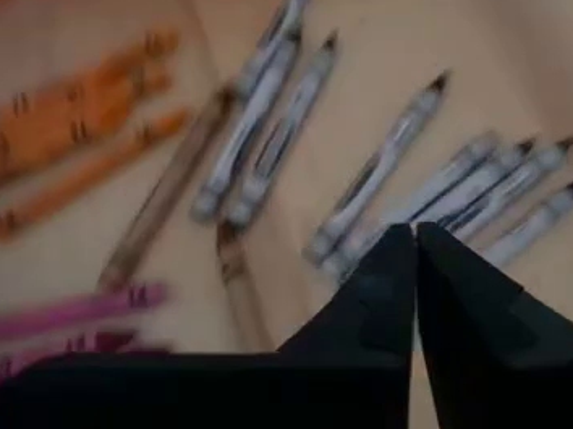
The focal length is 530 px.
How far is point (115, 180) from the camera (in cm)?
21.2
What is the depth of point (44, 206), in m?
0.21
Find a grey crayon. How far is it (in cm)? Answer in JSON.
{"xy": [256, 185], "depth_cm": 20.6}
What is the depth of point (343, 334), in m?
0.06
